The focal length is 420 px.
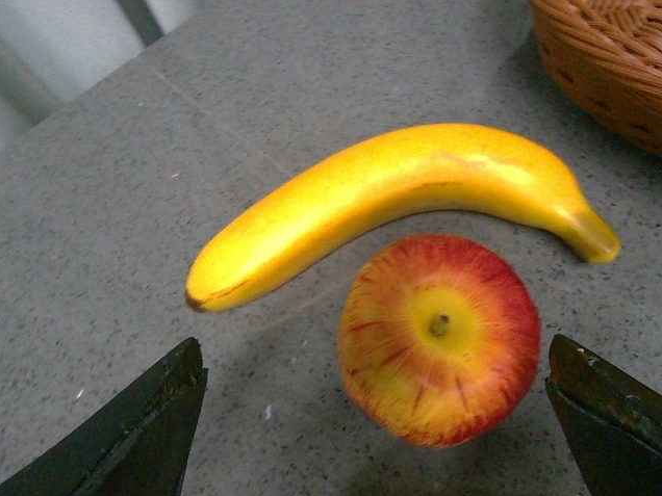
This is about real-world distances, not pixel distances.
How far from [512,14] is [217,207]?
0.784 feet

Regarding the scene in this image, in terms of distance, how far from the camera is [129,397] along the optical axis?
7.6 centimetres

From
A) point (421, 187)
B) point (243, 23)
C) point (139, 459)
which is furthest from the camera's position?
point (243, 23)

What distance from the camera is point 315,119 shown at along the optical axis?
0.266 metres

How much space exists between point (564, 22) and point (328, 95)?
0.456ft

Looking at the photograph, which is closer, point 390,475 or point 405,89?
point 390,475

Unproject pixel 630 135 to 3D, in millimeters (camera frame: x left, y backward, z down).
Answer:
(-149, -207, -56)

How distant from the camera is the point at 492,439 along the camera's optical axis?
0.166 meters

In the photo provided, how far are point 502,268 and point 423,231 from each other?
82 mm

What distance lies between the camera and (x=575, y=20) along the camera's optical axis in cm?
17.9

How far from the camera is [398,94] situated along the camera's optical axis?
0.868 ft

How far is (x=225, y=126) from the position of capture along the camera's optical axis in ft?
0.905

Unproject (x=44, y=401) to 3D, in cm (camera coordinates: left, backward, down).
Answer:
(14.0, -19.9, 7.5)

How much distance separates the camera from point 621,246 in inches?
7.68

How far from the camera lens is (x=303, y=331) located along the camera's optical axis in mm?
199

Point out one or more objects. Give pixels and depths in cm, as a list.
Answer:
- apple [438,337]: 12.4 cm
- banana [392,202]: 19.1 cm

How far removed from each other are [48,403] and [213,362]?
0.277 ft

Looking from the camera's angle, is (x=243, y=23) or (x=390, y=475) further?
(x=243, y=23)
